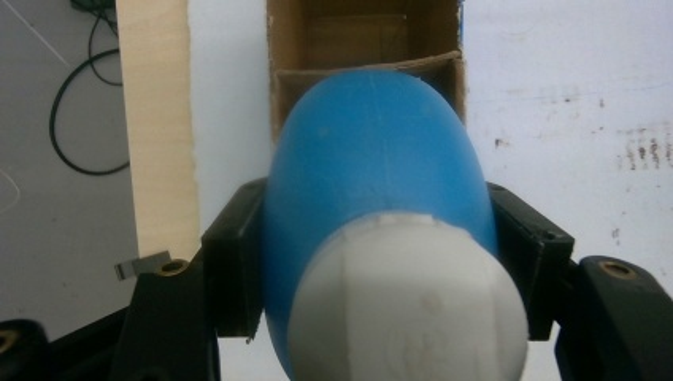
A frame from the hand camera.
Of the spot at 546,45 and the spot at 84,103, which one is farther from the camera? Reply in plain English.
The spot at 84,103 is the more distant one.
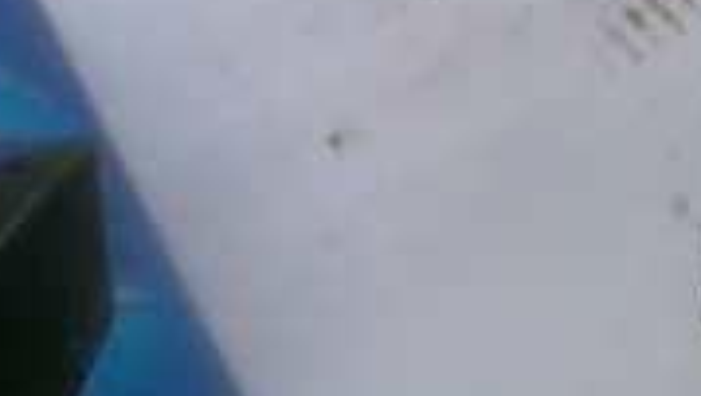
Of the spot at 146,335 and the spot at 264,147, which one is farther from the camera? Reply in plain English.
The spot at 264,147 is the more distant one.
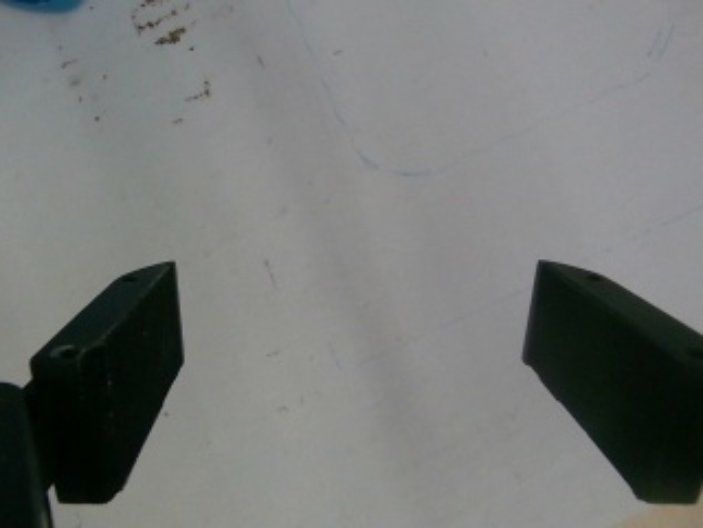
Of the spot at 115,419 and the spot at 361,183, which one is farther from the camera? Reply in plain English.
The spot at 361,183 is the more distant one.
